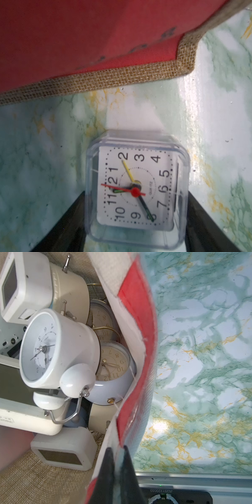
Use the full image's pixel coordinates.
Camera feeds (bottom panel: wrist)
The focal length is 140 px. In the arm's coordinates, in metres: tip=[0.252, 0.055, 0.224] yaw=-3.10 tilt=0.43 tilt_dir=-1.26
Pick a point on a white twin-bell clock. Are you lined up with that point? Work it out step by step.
White twin-bell clock: pixel (53, 347)
Where the gripper would land: (119, 395)
Offset right in the image ~ -0.055 m
Offset up in the image ~ 0.072 m
Image right, in the arm's axes = (cos(yaw), sin(yaw)) = (cos(-3.10), sin(-3.10)) = (-0.999, -0.042)
Image up, in the arm's axes = (-sin(yaw), cos(yaw)) = (0.042, -0.999)
Move = offset right * image right + offset up * image up = -0.055 * (-0.999, -0.042) + 0.072 * (0.042, -0.999) = (0.058, -0.070) m
Target = tip + move = (0.252, 0.055) + (0.058, -0.070) = (0.310, -0.015) m
Distance to move = sqrt(0.058**2 + (-0.070)**2) = 0.091 m
Lined up (within 0.02 m)? 0.091 >= 0.02, so no
